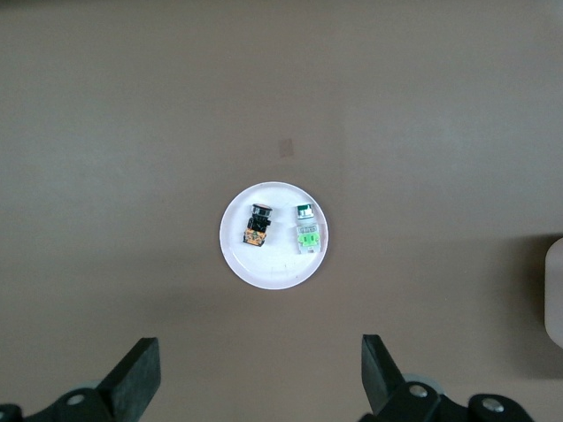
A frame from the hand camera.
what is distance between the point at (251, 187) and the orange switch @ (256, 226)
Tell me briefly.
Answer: 0.065 meters
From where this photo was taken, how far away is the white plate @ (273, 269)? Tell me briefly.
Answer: Around 0.602 meters.
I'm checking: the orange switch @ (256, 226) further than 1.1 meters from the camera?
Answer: No.
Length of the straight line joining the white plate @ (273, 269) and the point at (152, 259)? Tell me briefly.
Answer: About 0.218 meters, straight-line.
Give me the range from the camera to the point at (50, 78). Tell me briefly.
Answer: Approximately 0.601 meters.
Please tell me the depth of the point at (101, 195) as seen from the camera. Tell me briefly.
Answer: Looks like 0.610 meters.
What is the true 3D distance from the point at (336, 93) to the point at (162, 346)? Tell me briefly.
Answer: Estimated: 0.545 meters.
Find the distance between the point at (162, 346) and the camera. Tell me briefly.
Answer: 0.622 meters from the camera.
